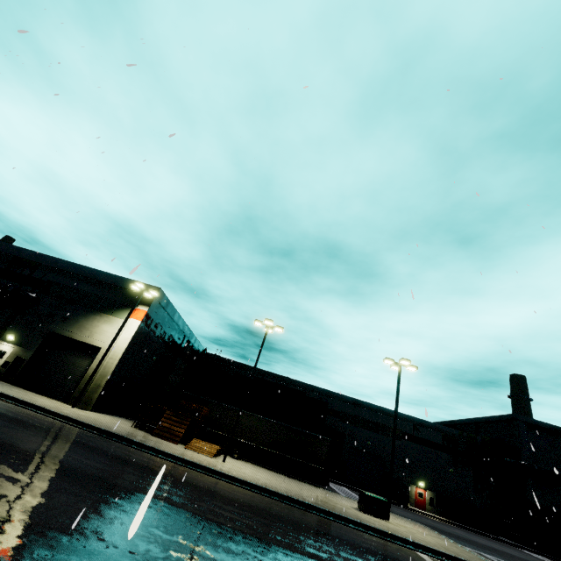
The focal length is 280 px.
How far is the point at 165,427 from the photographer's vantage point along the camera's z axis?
2008 cm

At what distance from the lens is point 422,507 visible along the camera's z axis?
36.6 meters

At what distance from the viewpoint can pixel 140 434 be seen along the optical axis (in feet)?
59.3

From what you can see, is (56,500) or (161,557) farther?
(56,500)

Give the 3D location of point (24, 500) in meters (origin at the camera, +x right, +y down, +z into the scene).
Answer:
(-4.99, 4.29, 5.46)

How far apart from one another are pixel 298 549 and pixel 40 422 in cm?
1257

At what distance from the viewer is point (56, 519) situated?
5.20 m

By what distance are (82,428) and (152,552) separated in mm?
12663

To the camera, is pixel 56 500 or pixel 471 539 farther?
pixel 471 539

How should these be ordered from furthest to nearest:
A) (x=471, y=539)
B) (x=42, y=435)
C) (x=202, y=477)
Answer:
(x=471, y=539) > (x=202, y=477) > (x=42, y=435)

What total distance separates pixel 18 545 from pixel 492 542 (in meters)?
43.3

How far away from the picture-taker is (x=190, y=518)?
7477 mm

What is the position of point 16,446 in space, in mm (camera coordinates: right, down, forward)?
(-7979, 5015, 8469)

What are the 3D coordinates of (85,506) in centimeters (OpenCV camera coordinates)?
(-425, 492, 612)

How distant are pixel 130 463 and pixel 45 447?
10.1 ft

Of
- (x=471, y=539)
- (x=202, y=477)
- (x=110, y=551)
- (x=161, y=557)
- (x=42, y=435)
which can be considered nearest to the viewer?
(x=110, y=551)

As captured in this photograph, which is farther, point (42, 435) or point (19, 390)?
point (19, 390)

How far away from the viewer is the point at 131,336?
23.8 m

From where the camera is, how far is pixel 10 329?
23969 mm

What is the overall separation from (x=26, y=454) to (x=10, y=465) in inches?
53.5

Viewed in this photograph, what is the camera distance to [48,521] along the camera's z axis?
16.6ft

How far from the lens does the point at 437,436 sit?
1597 inches

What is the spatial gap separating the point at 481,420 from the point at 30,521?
203 feet
